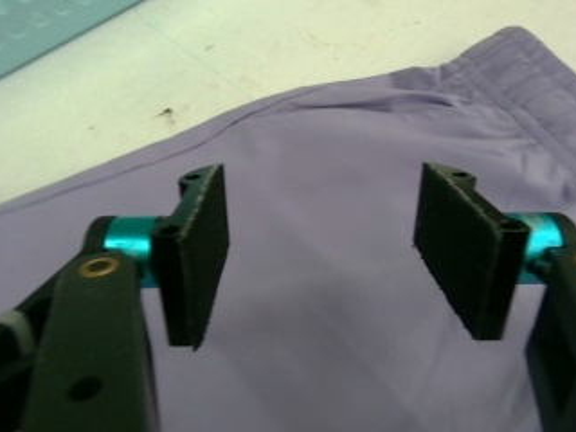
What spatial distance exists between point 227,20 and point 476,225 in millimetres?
239

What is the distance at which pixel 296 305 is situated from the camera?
16.2cm

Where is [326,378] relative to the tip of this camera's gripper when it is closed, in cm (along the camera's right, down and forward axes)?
(0.5, 5.5, 3.5)

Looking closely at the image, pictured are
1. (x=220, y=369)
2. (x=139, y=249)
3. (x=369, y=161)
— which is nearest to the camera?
(x=139, y=249)

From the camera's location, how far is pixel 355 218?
7.08 inches

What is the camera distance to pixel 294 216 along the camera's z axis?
0.183m

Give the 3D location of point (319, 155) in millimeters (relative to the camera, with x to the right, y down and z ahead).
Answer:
(16, -31, 200)

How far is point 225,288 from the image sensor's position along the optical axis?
168 mm

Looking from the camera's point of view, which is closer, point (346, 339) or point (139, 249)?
point (139, 249)

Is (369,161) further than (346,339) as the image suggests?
Yes

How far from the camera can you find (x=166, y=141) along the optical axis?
21.3cm

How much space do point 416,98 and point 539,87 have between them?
67 mm

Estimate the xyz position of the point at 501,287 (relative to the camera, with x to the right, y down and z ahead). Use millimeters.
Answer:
(44, 15, 80)

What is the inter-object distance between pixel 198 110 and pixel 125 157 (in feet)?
0.158

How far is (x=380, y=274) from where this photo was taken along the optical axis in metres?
0.165

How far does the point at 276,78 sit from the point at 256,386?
0.552 ft

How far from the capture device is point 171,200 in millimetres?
193

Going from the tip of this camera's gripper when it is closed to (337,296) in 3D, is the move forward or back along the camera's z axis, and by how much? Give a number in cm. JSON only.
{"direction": "forward", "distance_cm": 5.0}

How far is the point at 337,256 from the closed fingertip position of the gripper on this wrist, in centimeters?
6.1

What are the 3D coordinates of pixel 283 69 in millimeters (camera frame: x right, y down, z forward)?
(-3, -88, 234)

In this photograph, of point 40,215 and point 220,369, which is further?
point 40,215

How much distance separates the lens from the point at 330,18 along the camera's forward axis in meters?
0.256

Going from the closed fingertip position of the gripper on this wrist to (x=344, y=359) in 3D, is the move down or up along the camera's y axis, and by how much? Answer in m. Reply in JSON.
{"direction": "down", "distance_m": 0.049}

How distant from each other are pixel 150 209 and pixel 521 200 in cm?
17.5

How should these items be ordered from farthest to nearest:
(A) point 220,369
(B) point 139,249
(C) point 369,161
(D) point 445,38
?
(D) point 445,38, (C) point 369,161, (A) point 220,369, (B) point 139,249

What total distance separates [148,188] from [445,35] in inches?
7.79

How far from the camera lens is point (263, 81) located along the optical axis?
230 mm
